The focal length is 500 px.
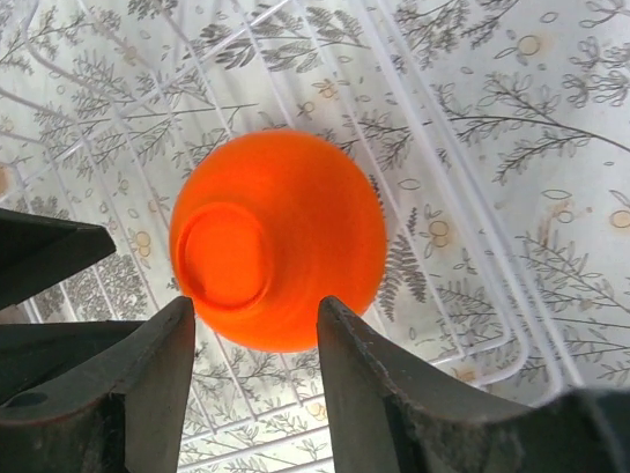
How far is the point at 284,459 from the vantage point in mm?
301

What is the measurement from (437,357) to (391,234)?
6.9cm

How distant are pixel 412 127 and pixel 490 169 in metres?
0.043

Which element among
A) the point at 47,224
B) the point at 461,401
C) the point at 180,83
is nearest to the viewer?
the point at 461,401

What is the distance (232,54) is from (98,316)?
196 mm

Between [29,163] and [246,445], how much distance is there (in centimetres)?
24.7

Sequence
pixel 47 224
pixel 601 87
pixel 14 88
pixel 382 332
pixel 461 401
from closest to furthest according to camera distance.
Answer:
1. pixel 461 401
2. pixel 47 224
3. pixel 601 87
4. pixel 382 332
5. pixel 14 88

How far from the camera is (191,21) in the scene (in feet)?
0.954

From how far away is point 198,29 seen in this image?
0.952 feet

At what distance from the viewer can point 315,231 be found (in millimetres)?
207

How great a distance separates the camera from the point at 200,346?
311 millimetres

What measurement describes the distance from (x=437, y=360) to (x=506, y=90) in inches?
5.44

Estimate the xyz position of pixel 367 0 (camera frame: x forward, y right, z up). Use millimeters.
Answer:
(262, 26, 121)

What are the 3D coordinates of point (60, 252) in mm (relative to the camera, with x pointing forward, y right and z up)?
(214, -115, -7)

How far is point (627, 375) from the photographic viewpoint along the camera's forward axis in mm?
246

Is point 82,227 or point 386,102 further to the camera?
point 386,102

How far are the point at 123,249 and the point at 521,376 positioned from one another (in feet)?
0.806

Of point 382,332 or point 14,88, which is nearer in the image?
point 382,332

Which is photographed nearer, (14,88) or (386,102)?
(386,102)

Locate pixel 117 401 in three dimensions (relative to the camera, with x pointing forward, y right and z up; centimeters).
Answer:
(7.0, -2.9, -2.4)

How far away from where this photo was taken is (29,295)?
0.711 ft

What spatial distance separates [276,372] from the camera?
0.976 feet

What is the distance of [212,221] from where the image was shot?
0.673ft
